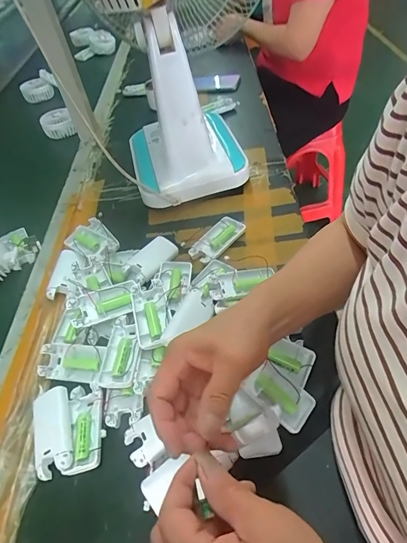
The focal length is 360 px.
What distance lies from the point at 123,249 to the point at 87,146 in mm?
381

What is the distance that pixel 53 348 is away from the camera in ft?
1.556

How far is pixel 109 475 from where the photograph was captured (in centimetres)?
37.5

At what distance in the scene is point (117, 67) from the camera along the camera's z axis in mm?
1208

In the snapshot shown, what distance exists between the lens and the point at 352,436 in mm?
314

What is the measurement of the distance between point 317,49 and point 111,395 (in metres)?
1.099

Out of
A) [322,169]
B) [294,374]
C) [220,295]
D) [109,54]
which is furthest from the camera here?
[322,169]

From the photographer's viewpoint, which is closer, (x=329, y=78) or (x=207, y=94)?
(x=207, y=94)

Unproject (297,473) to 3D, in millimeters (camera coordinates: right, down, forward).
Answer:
(91, 195, 348)

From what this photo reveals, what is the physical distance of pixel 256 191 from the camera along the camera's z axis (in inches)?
25.08

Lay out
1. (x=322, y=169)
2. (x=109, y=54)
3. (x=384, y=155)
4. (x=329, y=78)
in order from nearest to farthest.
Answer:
1. (x=384, y=155)
2. (x=329, y=78)
3. (x=109, y=54)
4. (x=322, y=169)

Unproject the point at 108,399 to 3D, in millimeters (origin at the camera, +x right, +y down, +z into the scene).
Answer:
(-110, 149, 420)

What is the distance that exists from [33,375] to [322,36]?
111.9 cm

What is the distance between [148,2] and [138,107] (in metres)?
0.560

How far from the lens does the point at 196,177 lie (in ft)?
2.022

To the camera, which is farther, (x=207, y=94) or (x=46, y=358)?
(x=207, y=94)

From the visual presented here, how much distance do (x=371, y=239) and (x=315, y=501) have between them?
24.4cm

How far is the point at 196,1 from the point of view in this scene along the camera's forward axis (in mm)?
547

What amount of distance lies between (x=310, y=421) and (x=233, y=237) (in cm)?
28.9

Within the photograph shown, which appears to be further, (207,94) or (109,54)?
(109,54)

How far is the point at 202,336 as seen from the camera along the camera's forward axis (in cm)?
28.0

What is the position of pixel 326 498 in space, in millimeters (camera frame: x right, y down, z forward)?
(113, 209, 332)

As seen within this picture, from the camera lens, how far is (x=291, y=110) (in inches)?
43.97
